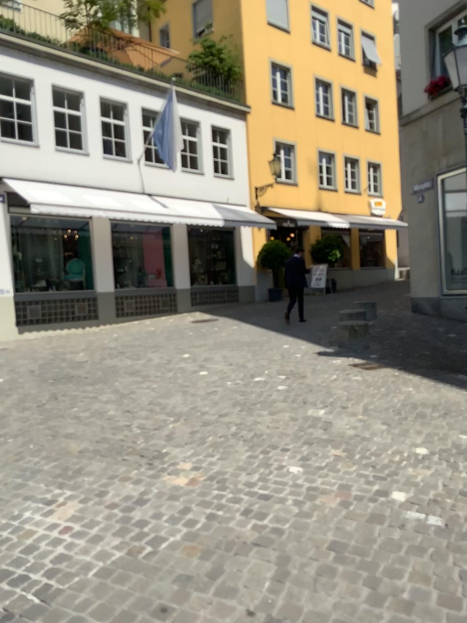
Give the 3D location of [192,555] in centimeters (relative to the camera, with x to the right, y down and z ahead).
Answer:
(-21, 124, 257)

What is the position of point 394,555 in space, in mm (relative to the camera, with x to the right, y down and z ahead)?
(781, 1199, 2498)

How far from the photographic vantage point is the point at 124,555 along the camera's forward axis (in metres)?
2.61

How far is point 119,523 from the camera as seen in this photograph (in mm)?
2918

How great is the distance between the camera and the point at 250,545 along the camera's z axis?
2631mm

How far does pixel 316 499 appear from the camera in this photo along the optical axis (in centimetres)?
308

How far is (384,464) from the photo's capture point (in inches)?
138

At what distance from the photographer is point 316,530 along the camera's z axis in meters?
2.74

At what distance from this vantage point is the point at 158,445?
413cm

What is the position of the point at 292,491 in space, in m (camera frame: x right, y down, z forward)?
(0.36, 1.14, 3.19)

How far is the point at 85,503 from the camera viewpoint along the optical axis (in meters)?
3.16

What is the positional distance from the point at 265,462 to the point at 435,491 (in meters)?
1.14

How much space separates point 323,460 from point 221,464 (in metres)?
0.73

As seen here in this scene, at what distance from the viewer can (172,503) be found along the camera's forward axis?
10.3 ft
